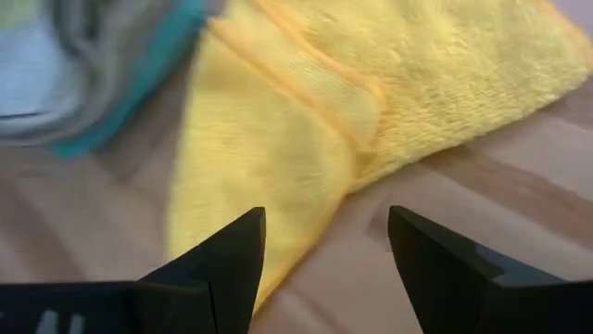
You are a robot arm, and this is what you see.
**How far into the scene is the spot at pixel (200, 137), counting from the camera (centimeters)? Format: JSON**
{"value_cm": 17.2}

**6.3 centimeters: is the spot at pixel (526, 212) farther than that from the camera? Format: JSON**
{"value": true}

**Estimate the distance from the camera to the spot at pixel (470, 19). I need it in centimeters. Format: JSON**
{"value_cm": 14.1}

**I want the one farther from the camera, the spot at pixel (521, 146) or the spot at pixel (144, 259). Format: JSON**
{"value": "spot at pixel (144, 259)"}

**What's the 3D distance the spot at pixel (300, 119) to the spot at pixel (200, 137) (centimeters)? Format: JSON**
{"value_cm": 6.1}

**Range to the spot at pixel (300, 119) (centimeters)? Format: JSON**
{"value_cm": 15.4}

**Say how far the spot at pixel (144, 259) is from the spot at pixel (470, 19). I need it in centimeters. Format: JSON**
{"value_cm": 23.1}

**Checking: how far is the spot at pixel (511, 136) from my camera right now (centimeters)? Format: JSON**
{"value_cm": 13.4}

